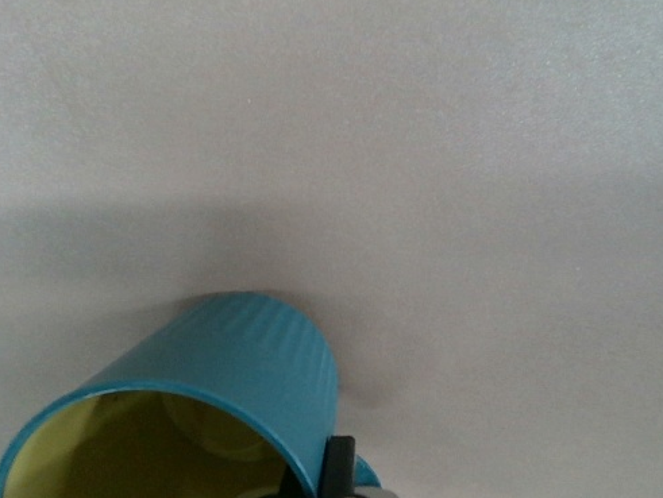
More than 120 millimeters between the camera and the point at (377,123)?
yes
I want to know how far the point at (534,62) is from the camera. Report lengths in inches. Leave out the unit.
7.5
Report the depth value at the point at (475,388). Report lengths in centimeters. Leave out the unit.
21.5
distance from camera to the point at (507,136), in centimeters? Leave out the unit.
19.5
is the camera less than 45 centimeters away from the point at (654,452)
yes
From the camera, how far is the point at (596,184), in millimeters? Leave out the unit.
196
